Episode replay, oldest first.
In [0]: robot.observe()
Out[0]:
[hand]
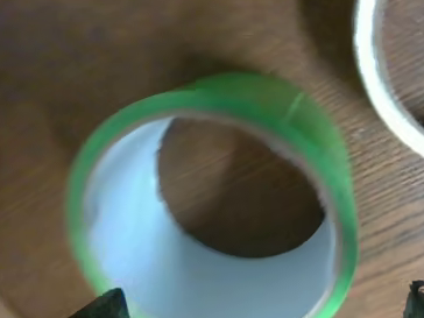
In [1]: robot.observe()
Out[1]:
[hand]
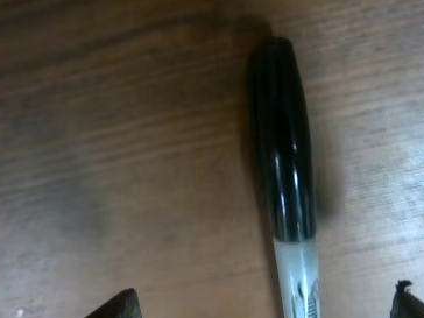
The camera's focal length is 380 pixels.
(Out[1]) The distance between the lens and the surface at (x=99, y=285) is 126 millimetres.
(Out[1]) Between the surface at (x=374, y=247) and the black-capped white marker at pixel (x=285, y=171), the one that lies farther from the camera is the surface at (x=374, y=247).
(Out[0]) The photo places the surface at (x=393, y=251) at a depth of 148 millimetres.
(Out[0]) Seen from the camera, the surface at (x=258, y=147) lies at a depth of 151 millimetres.
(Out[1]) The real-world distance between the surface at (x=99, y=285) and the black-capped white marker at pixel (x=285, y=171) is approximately 75 millimetres.
